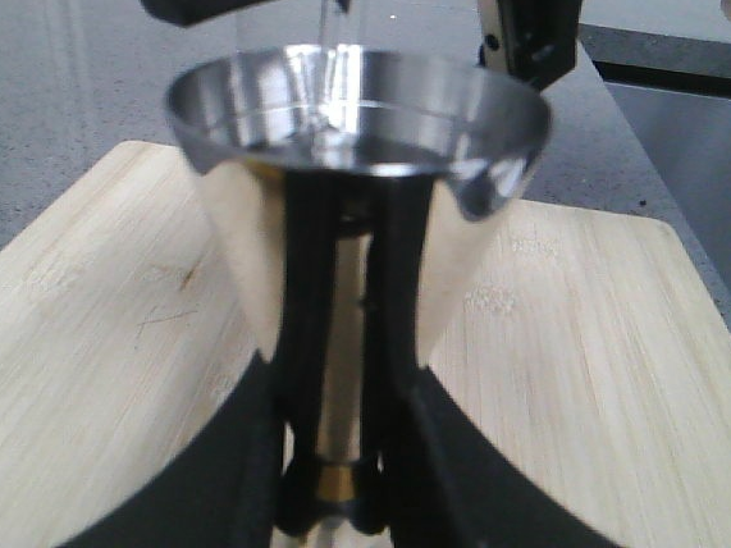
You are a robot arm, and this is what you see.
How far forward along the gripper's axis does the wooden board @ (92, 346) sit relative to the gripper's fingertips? 82mm
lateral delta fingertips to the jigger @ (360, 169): right 2mm
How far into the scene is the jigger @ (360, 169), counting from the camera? 59mm
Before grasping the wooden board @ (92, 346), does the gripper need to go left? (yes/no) yes
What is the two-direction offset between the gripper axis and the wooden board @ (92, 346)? left 79mm and down 40mm
